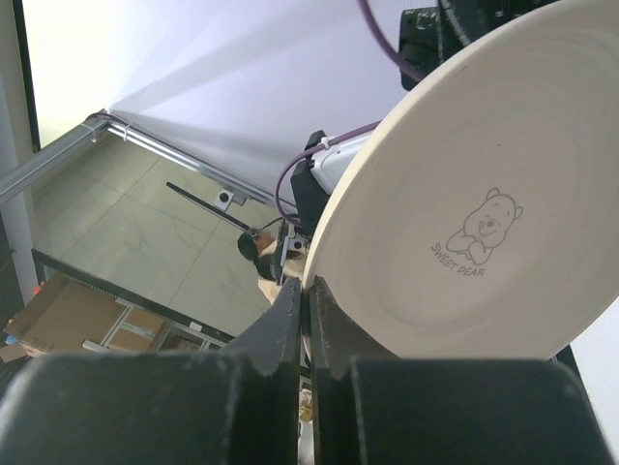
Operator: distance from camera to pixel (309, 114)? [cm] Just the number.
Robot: 82.2
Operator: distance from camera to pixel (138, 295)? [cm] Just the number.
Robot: 280.0
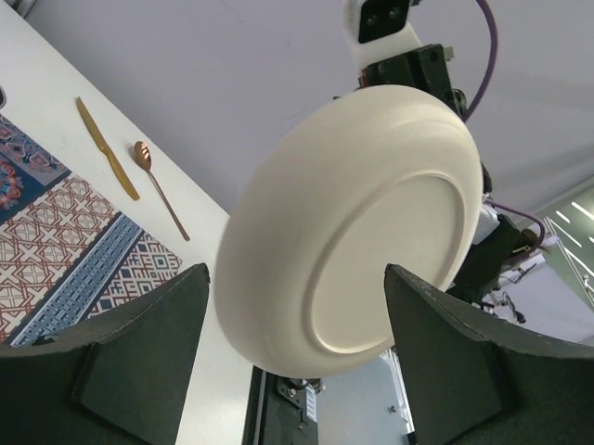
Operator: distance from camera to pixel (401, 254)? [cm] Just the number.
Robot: 22.0
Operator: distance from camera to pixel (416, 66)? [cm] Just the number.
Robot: 27.9
